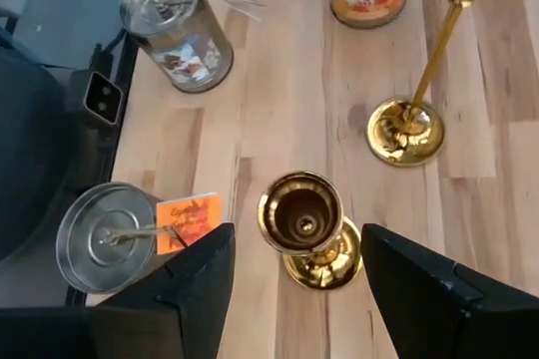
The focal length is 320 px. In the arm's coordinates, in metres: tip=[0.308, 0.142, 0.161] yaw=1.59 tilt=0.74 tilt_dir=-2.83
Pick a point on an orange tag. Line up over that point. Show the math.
Orange tag: at (191, 213)
Going straight down, the gripper lands at: (312, 241)
Error right in the image ≈ -0.093 m
Error up in the image ≈ 0.034 m
Image right, in the arm's axes = (cos(yaw), sin(yaw)) = (cos(1.59), sin(1.59)) = (-0.019, 1.000)
Image up, in the arm's axes = (-sin(yaw), cos(yaw)) = (-1.000, -0.019)
Move = error right · image right + error up · image up = -0.093 · (-0.019, 1.000) + 0.034 · (-1.000, -0.019) = (-0.032, -0.094) m
Target = tip + move = (0.308, 0.142) + (-0.032, -0.094) = (0.276, 0.048) m
Distance to move = √((-0.032)² + (-0.094)²) = 0.099 m
Lined up already (within 0.02 m)? 0.099 ≥ 0.02, so no
